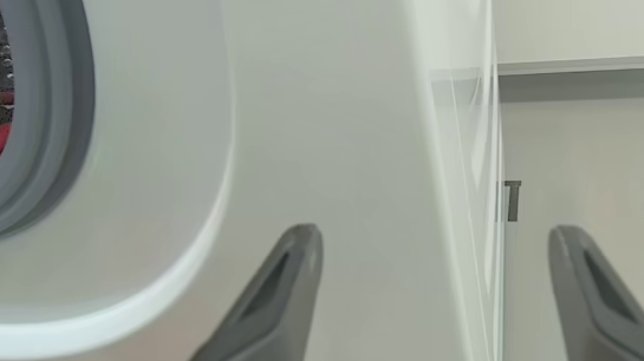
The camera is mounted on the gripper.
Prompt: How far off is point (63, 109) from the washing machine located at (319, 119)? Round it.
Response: 4 inches

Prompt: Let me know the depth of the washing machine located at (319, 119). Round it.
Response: 8 inches

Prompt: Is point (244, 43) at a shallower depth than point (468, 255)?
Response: yes

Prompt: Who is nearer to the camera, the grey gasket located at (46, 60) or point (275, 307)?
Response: point (275, 307)

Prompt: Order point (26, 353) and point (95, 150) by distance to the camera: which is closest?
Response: point (95, 150)

